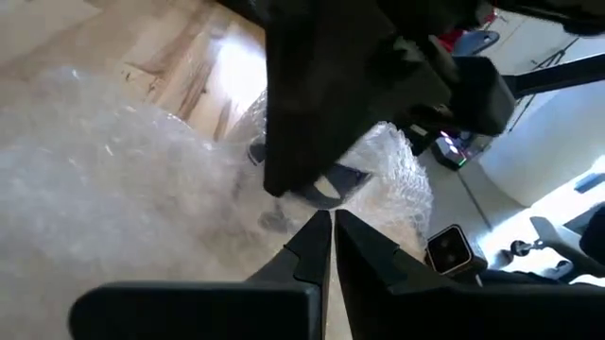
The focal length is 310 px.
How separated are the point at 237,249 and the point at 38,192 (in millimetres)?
128

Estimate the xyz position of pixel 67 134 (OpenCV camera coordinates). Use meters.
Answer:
(-0.171, -0.028, 0.217)

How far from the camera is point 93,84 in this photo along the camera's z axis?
26.1 centimetres

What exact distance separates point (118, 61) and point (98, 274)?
0.222 m

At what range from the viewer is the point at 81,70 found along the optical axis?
26.6 cm

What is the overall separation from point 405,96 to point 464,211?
2599mm

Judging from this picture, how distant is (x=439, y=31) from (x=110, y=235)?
0.684 feet

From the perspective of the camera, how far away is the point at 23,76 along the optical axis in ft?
0.756

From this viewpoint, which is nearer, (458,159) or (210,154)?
(210,154)

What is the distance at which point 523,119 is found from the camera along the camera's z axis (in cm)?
322.7

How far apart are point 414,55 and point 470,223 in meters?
2.540

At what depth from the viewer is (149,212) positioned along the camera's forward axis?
0.689ft

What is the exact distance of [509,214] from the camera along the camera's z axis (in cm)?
287.6

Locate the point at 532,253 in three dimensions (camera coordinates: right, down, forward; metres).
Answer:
(1.632, 0.573, 2.171)

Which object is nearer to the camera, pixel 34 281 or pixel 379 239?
pixel 379 239

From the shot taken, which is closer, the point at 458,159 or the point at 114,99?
the point at 114,99

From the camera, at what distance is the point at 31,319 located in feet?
0.471

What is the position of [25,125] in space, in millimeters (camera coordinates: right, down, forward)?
(-190, -33, 206)

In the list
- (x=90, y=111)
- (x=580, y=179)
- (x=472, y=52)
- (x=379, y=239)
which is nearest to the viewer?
(x=379, y=239)

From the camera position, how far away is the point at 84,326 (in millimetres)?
38

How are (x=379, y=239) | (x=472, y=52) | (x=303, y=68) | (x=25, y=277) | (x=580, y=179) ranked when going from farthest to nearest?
(x=580, y=179)
(x=472, y=52)
(x=25, y=277)
(x=303, y=68)
(x=379, y=239)

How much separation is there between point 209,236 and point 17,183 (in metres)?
0.116

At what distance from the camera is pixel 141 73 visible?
0.999 ft
